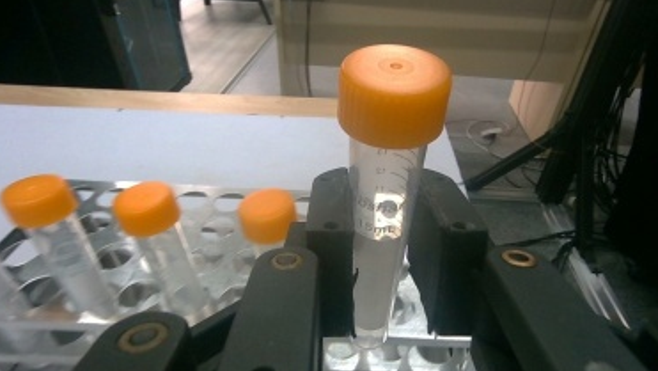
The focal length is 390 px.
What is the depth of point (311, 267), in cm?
7.0
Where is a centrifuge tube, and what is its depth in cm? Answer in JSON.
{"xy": [38, 199], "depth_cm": 13.8}
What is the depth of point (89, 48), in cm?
136.2
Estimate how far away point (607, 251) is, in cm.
128.3
